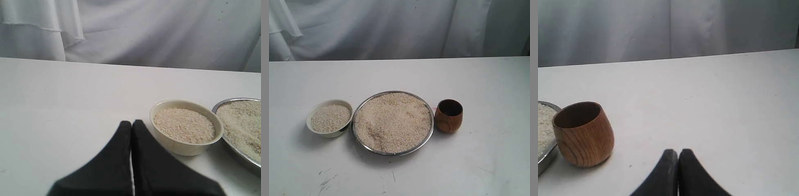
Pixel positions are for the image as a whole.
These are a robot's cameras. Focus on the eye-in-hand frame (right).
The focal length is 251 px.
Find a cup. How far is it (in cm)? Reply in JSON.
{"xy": [583, 135], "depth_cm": 32.9}
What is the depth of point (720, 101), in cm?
49.6
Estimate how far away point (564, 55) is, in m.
0.906
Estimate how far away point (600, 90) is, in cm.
57.0
